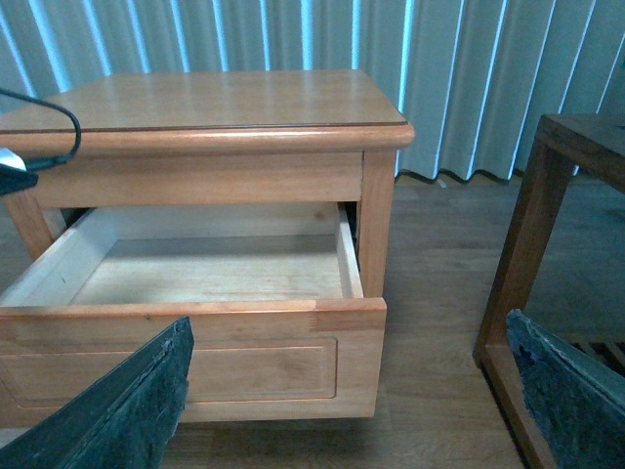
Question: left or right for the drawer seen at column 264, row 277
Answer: left

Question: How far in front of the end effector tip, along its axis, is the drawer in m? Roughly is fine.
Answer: 0.34

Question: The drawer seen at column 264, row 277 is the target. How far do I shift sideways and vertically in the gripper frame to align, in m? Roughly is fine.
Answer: left: 0.07 / down: 0.23

